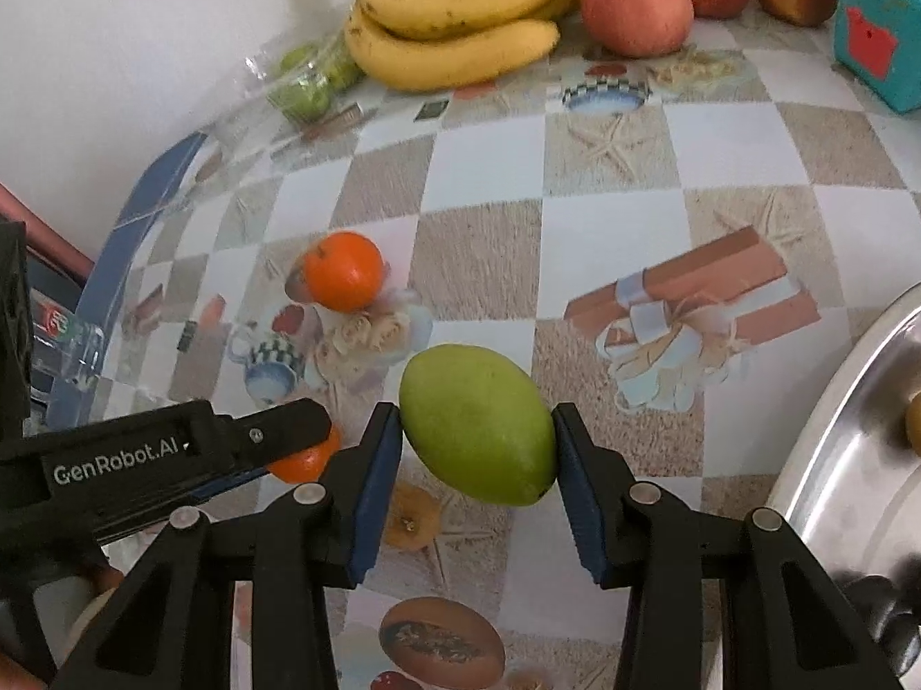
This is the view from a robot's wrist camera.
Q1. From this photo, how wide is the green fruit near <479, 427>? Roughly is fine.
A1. around 40 millimeters

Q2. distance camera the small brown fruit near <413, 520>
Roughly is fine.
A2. around 134 millimeters

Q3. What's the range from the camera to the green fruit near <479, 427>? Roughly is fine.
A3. around 104 millimeters

